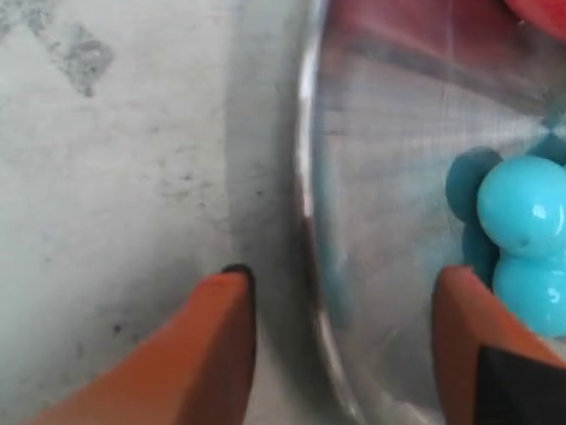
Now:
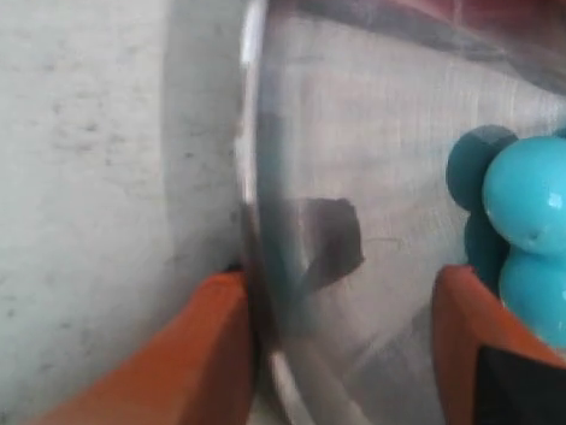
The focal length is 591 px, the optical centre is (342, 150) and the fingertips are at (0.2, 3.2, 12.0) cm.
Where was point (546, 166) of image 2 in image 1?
[529, 183]
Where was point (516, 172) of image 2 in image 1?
[504, 189]
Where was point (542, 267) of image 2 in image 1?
[530, 268]
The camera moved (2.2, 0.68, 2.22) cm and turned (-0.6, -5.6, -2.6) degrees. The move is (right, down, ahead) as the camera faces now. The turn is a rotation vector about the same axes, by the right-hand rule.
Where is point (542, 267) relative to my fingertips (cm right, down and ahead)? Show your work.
In image 1: (530, 268)
Lens distortion: small
Corrected for the turn = (530, 268) rotated by (0.6, 5.6, 2.6) degrees = (590, 276)
Parallax in x = 590 - 542 = 48 px
Pixels from centre = 590 - 342 = 248 px
Depth = (focal length * move right - pixels from centre * move ahead) / parallax = (591 * 2.2 - 248 * 2.22) / 48 = (1300.2 - 550.56) / 48 = 749.64 / 48 = 15.6 cm
Right of the camera = (x - centre x) * depth / focal length = (542 - 342) * 15.6 / 591 = 5.3 cm
Down from the camera = (y - centre y) * depth / focal length = (267 - 150) * 15.6 / 591 = 3.1 cm
Offset = (right, down, depth) - fingertips = (5.3, 3.1, 15.6) - (0.2, 3.2, 12.0) = (5.1, -0.1, 3.6) cm
Is that point where the fingertips would close? no
